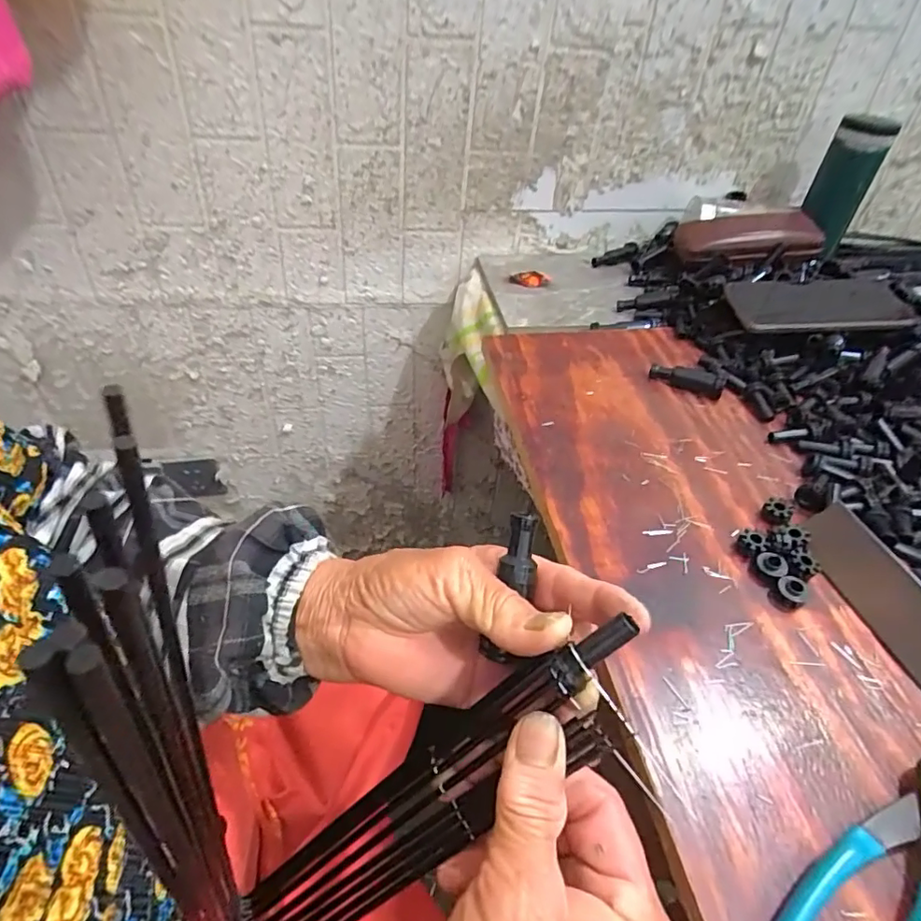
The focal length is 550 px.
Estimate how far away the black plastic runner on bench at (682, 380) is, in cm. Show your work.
Endpoints: (651, 366), (723, 390)
Actual span ≈ 7.0 cm
Span in the image = √((723 - 651)² + (390 - 366)²) = 76 px
Distance from the camera = focal length · actual span / span in the image = 550 · 7.0 / 76 = 50.7 cm
